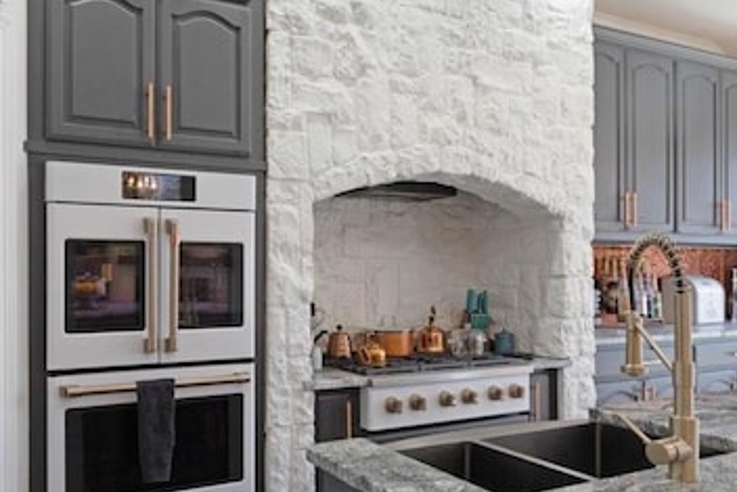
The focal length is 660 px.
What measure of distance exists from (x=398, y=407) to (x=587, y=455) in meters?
1.10

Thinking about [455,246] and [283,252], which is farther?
[455,246]

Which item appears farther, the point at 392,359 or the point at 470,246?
the point at 470,246

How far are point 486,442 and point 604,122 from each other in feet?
9.64

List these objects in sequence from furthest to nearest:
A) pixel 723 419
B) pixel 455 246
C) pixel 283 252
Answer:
pixel 455 246, pixel 283 252, pixel 723 419

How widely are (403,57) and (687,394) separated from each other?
208 centimetres

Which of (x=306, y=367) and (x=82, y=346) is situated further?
(x=306, y=367)

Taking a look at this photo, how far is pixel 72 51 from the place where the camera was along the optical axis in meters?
2.20

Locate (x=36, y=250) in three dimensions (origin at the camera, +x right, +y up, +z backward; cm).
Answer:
(-113, -1, -209)

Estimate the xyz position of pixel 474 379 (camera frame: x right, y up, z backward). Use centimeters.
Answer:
(48, -64, -327)

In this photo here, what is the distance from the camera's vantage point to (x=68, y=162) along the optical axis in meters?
2.15

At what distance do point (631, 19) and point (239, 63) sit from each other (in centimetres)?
345

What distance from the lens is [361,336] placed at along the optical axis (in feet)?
11.2

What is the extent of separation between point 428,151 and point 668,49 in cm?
220

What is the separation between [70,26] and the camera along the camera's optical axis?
220 centimetres

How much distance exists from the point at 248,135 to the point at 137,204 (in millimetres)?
550

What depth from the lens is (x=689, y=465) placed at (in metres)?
1.42

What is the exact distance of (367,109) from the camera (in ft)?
9.76

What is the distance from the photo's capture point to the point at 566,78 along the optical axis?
3760 millimetres

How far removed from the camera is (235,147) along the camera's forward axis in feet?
8.40

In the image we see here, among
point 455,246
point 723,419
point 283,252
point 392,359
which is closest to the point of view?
point 723,419

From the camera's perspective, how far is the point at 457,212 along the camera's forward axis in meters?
4.02

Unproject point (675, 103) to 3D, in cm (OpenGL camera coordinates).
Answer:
(186, 88, -458)
